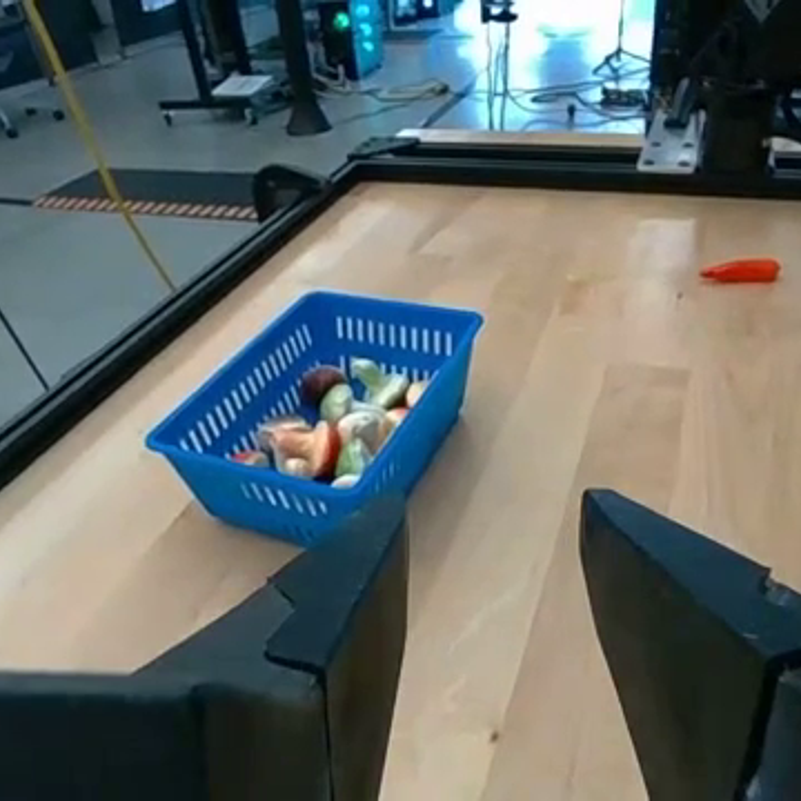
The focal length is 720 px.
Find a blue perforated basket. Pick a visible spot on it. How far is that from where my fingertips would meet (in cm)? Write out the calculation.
Where the fingertips would meet: pixel (495, 534), depth ≈ 11.0 cm
Blue perforated basket: pixel (330, 330), depth ≈ 43.3 cm
Ahead = object depth - fingertip depth = 43.3 - 11.0 = 32.3 cm
Right of the fingertips ≈ -6.9 cm
Down from the fingertips ≈ -6.5 cm
Straight-line distance = √(ahead² + right² + down²) = √(32.3² + (-6.9)² + (-6.5)²) = 33.7 cm
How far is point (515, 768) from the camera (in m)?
0.250
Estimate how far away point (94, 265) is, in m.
2.682
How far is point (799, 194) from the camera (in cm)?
61.5
